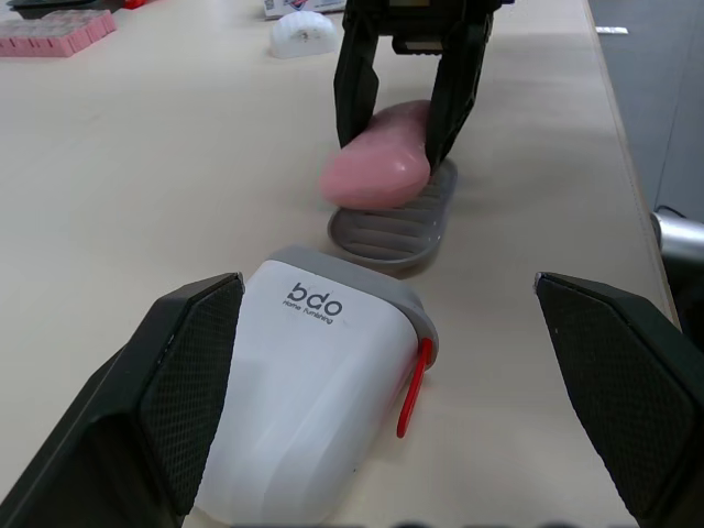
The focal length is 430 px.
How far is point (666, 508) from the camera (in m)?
0.063
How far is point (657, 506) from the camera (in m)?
0.063
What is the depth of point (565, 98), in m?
0.288
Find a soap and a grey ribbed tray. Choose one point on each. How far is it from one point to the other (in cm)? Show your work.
Soap: pixel (380, 166), depth: about 16.6 cm
Grey ribbed tray: pixel (395, 221), depth: about 20.1 cm
Difference in the image plane: about 2.0 cm
Depth difference = 20.1 - 16.6 = 3.5 cm
Distance = sqrt(difference in the image plane^2 + depth difference^2) = sqrt(2.0^2 + 3.5^2) = 4.0 cm
